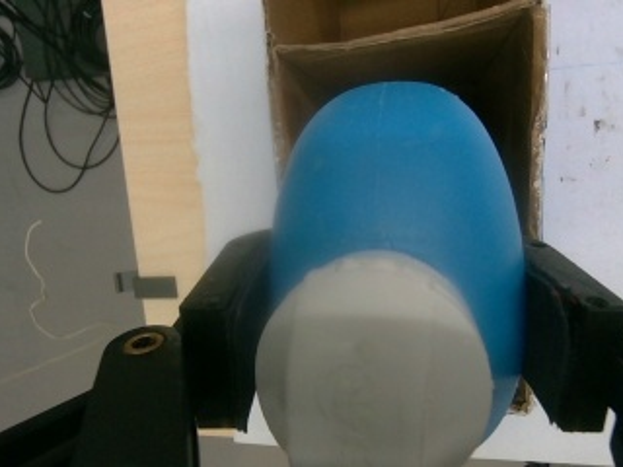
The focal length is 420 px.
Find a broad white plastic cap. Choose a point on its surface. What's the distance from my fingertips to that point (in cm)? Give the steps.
Where the fingertips would meet: pixel (379, 262), depth ≈ 11.4 cm
Broad white plastic cap: pixel (374, 384), depth ≈ 6.1 cm
Ahead = object depth - fingertip depth = 6.1 - 11.4 = -5.3 cm
Right of the fingertips ≈ -0.5 cm
Down from the fingertips ≈ 1.4 cm
Distance = √(ahead² + right² + down²) = √((-5.3)² + (-0.5)² + 1.4²) = 5.5 cm
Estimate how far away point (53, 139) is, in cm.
116.6
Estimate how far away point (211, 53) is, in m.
0.340
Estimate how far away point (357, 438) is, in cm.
6.1
